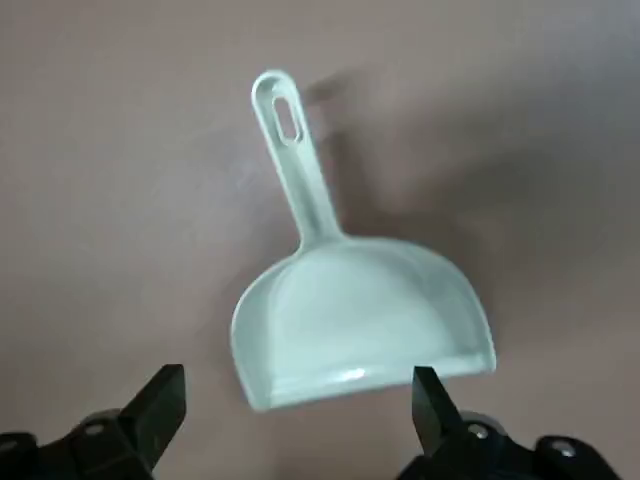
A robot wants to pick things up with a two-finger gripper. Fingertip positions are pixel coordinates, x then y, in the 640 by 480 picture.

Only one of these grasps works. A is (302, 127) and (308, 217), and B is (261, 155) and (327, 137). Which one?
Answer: B

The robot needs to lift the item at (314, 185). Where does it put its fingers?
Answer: [[275, 184], [336, 163]]

